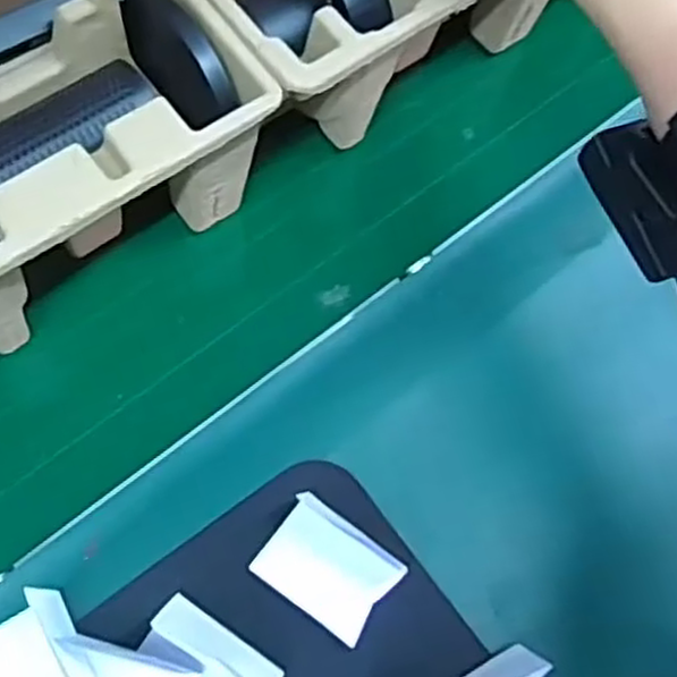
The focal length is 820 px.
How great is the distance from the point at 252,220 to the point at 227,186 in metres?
0.056

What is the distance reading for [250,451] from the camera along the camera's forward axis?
424 millimetres

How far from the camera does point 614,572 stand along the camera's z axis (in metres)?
0.451

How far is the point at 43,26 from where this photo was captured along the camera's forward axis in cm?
39.1

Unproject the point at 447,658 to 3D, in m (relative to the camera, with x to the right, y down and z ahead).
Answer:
(0.049, 0.149, 0.391)

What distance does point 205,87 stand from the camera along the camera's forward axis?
0.386 meters

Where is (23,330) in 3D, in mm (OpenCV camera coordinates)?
(-164, -4, 408)

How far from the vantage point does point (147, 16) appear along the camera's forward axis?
0.398m

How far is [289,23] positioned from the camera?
41.5 cm

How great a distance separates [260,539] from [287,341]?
0.120 m

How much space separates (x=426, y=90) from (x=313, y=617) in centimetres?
32.5

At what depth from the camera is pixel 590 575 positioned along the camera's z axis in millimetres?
452

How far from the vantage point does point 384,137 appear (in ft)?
1.659

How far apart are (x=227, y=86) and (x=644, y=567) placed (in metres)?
0.327

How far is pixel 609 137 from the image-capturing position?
373 millimetres

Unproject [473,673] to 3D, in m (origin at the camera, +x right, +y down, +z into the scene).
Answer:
(0.059, 0.152, 0.383)

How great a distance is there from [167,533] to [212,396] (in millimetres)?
89

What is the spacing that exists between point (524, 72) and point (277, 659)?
37.2 centimetres
